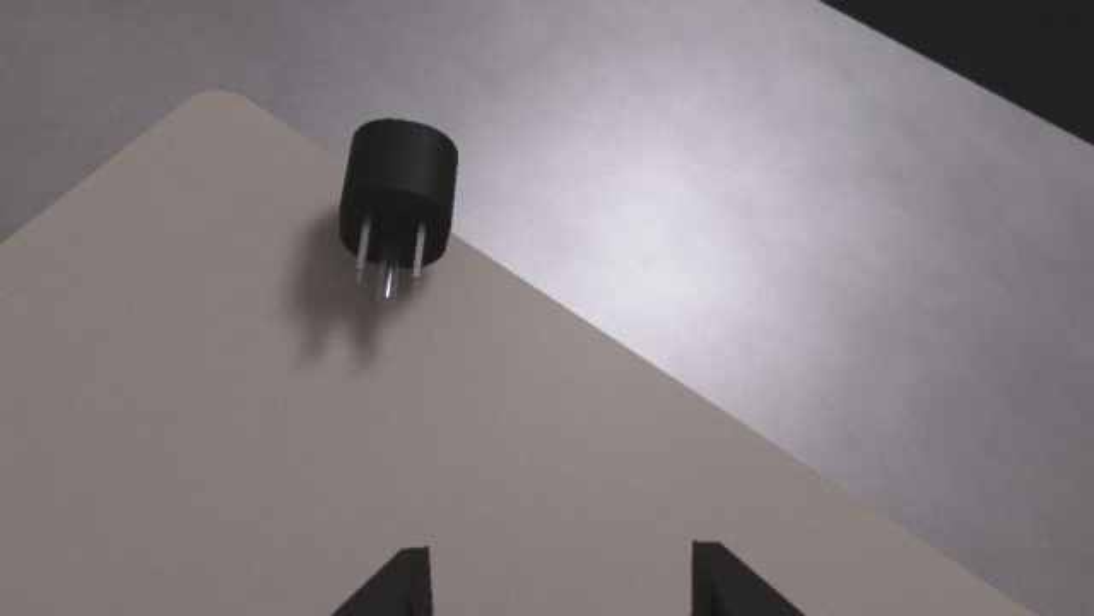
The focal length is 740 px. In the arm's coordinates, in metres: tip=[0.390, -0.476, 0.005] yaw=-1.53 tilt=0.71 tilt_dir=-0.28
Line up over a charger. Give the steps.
Charger: pixel (397, 199)
Spot straight below the gripper: (509, 612)
Error right in the picture ~ -0.033 m
Error up in the picture ~ 0.085 m
Picture right, in the arm's axes = (cos(yaw), sin(yaw)) = (cos(-1.53), sin(-1.53)) = (0.041, -0.999)
Picture up, in the arm's axes = (-sin(yaw), cos(yaw)) = (0.999, 0.041)
Move = error right * picture right + error up * picture up = -0.033 * (0.041, -0.999) + 0.085 * (0.999, 0.041) = (0.084, 0.036) m
New position = tip + move = (0.390, -0.476) + (0.084, 0.036) = (0.474, -0.440) m
Distance to move = sqrt(0.084**2 + 0.036**2) = 0.091 m
Already lined up (within 0.02 m)? 0.091 >= 0.02, so no
